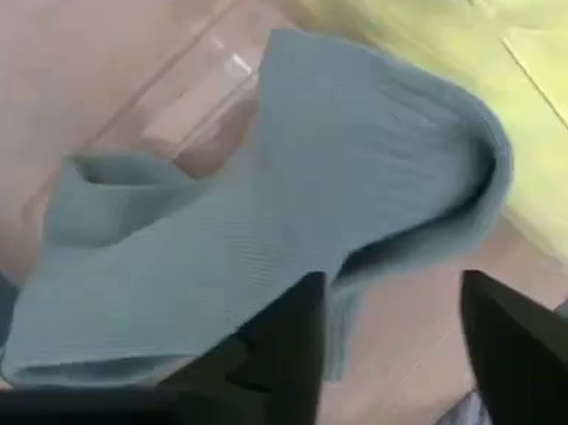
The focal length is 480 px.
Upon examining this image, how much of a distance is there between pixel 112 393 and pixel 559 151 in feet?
0.58

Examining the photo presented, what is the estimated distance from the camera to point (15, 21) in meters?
0.20

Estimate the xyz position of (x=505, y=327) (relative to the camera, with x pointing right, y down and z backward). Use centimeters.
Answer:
(3.8, 2.0, -7.7)

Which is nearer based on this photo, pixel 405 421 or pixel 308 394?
pixel 308 394

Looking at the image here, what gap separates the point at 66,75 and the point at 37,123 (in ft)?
0.08

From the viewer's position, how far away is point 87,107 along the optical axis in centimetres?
20.6

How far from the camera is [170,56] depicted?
20.2 centimetres

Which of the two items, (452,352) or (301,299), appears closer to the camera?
(301,299)

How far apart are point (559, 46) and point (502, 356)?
0.13 meters

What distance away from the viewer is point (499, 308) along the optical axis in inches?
3.12

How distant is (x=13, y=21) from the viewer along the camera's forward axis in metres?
0.20

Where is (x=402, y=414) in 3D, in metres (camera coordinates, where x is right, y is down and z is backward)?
(0.061, 0.103, -0.237)

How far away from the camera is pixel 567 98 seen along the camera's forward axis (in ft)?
0.52

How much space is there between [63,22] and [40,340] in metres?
0.12

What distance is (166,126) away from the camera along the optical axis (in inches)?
8.19

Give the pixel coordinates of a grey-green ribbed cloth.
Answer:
[269,200]

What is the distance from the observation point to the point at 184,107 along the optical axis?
0.21 m
